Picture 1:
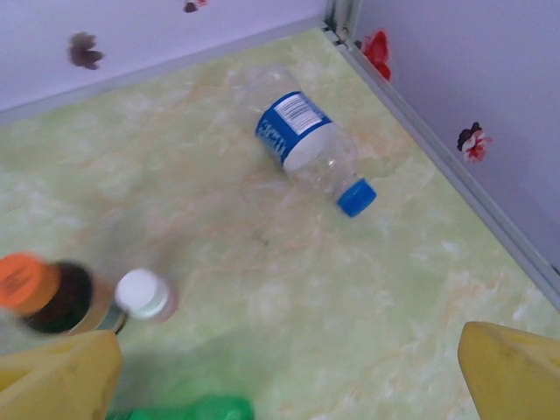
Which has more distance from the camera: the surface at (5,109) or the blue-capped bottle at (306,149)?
the surface at (5,109)
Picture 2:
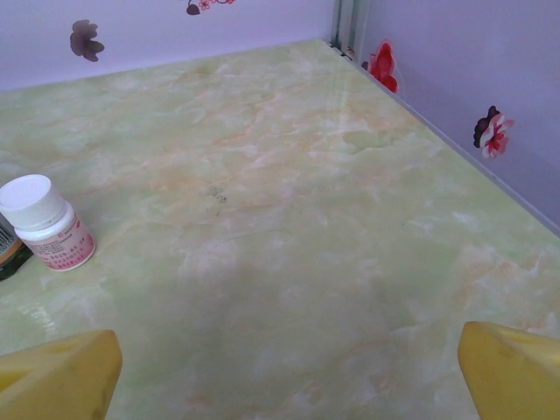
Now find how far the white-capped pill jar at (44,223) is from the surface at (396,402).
~18.5 cm
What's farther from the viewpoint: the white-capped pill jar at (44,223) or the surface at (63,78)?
the surface at (63,78)
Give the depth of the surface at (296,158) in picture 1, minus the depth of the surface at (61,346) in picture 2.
19.9 cm
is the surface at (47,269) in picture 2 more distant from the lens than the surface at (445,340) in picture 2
yes
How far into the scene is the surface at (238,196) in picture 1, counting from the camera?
~30.6 cm
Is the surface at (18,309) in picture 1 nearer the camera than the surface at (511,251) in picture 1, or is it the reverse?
the surface at (18,309) in picture 1
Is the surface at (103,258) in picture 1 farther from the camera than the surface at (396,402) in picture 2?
yes
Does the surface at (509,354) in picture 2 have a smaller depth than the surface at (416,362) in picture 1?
yes
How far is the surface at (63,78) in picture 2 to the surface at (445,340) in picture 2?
~44.5 cm
